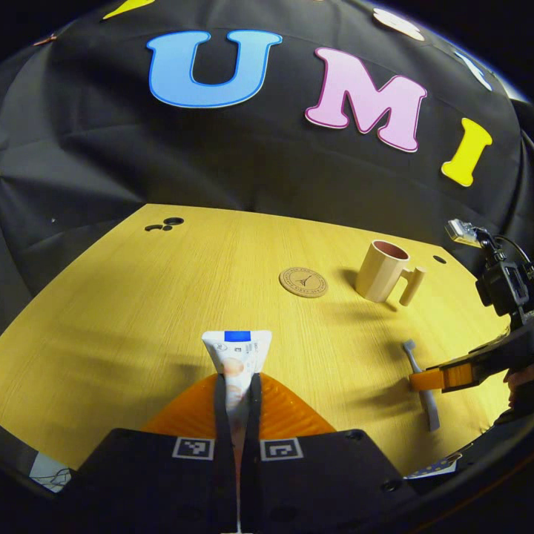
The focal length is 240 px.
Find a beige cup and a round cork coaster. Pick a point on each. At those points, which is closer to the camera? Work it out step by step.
Beige cup: at (381, 271), depth ≈ 35.3 cm
Round cork coaster: at (299, 279), depth ≈ 43.0 cm
Depths: 35.3 < 43.0
Closer: beige cup
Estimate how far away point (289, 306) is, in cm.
36.6
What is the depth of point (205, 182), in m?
0.609
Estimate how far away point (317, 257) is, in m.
0.510
